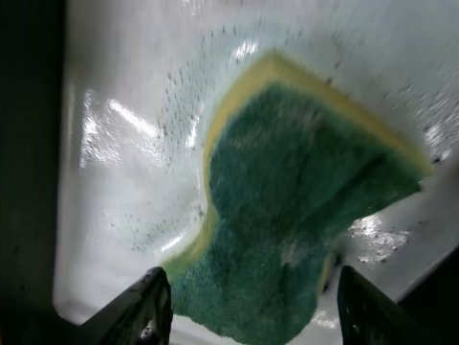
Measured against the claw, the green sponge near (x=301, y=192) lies right.
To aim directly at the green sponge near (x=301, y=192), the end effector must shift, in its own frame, up.
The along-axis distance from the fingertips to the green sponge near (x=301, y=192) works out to 18 mm.
